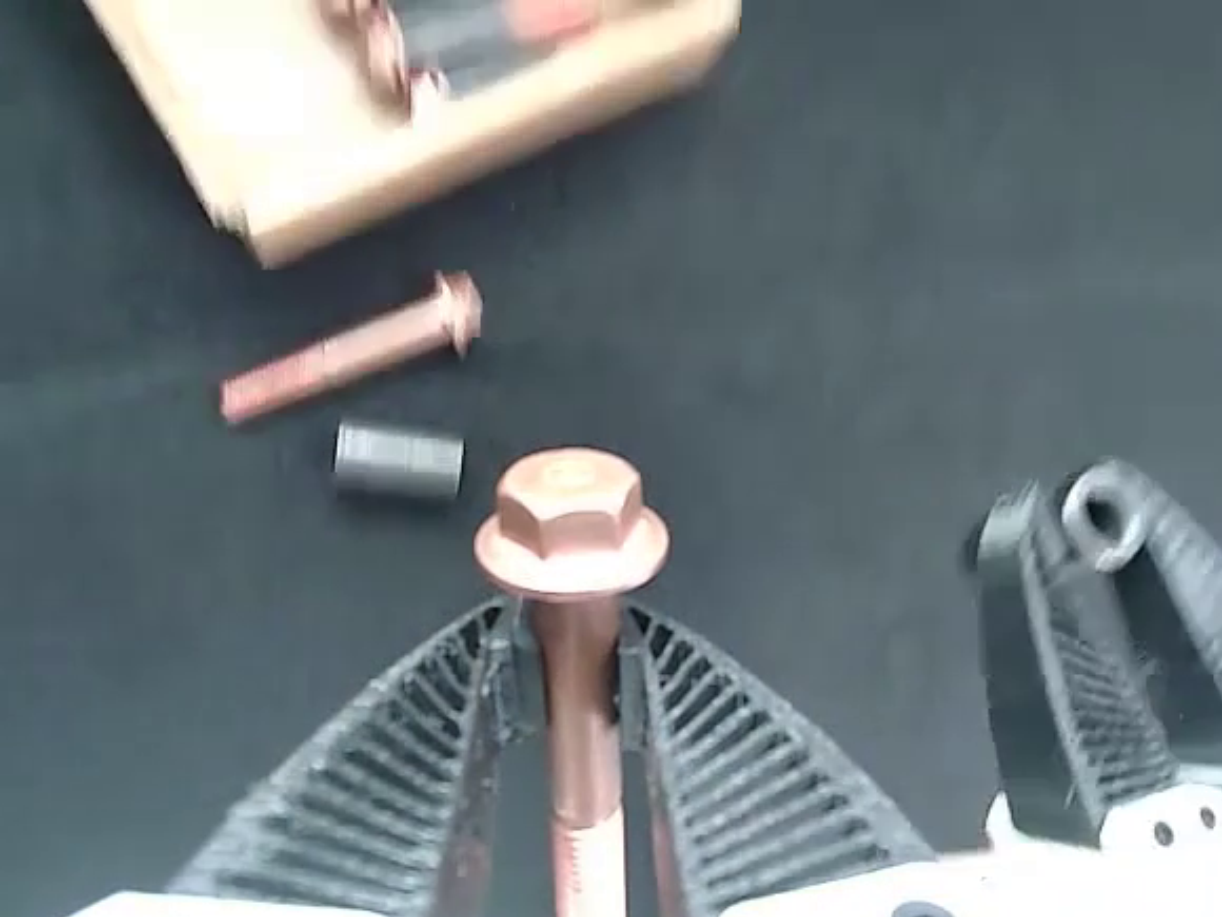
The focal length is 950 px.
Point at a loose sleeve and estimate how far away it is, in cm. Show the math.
Location: (401, 462)
Edge pixels: (333, 454), (463, 468)
Size in the image = √((463 - 333)² + (468 - 454)²) = 131 px
Real size ≈ 3.7 cm
Depth = focal length × real size / size in the image = 950 × 3.7 / 131 = 26.8 cm
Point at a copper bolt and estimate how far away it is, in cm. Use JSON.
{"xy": [569, 717], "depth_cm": 13.0}
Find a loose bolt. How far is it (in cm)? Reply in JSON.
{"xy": [348, 357], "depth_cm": 28.2}
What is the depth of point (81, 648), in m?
0.264
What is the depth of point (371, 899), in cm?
8.3
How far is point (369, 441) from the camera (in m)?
0.280
